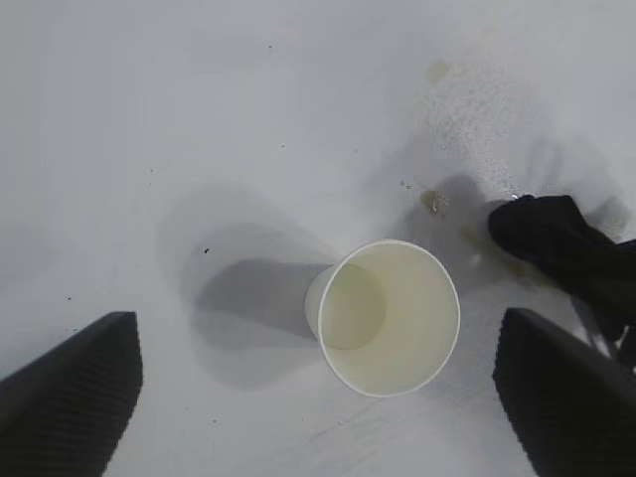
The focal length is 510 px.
**Question:** What's the distance from my viewpoint to the point at (455, 446)?
A: 32 centimetres
B: 98 centimetres
C: 172 centimetres
D: 56 centimetres
**Answer:** A

**Question:** the point at (424, 328) vs the point at (470, 38), which is further away
A: the point at (424, 328)
B: the point at (470, 38)
**Answer:** B

**Question:** What depth would a depth sensor at the camera report for the point at (355, 459)?
A: 30 centimetres
B: 16 centimetres
**Answer:** A

**Question:** How far is the point at (424, 328) from the point at (470, 38)?
A: 5 centimetres
B: 10 centimetres
C: 2 centimetres
D: 20 centimetres
**Answer:** D

**Question:** Give the depth of the point at (429, 164) relative to the camera.
A: 9 centimetres
B: 17 centimetres
C: 64 centimetres
D: 33 centimetres
**Answer:** D

